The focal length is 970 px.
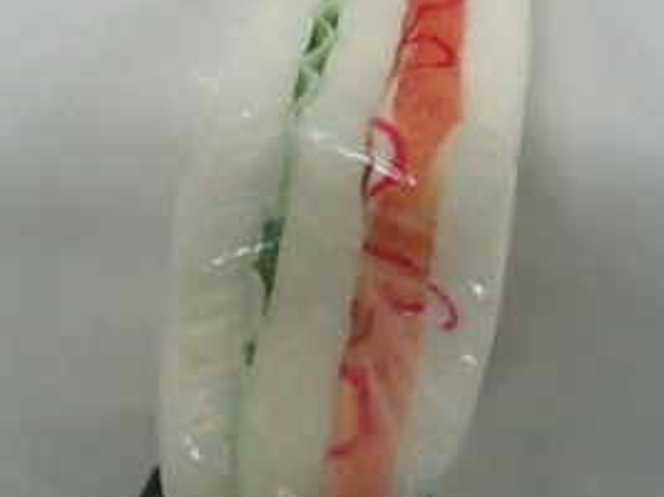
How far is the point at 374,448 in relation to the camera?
0.131 metres

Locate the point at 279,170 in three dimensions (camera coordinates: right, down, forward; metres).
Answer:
(-0.007, -0.011, 0.138)

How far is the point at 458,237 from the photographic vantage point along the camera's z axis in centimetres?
13.5

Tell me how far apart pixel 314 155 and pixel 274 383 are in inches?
1.27

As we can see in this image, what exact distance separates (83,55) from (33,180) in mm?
30

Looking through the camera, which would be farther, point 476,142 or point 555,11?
point 555,11

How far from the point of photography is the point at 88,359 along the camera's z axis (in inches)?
8.89

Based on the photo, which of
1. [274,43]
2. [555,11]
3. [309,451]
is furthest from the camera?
[555,11]

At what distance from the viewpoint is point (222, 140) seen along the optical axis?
5.66 inches

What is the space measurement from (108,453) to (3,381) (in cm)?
3.0

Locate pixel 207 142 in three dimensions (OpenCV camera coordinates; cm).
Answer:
(-1.9, -1.6, 15.0)

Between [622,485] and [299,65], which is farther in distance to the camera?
[622,485]

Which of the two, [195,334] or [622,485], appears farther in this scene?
[622,485]

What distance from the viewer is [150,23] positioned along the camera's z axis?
0.203m

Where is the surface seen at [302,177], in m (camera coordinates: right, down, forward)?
(-0.004, -0.010, 0.136)

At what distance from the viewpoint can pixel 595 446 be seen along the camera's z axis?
8.83 inches

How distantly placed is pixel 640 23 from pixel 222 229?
0.108 m

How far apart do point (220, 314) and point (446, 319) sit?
31mm

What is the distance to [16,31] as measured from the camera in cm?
20.5

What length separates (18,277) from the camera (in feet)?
0.725

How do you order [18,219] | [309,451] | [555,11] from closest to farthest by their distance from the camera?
[309,451], [555,11], [18,219]

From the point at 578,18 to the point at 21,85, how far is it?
0.391ft

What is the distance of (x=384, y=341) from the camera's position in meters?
0.132
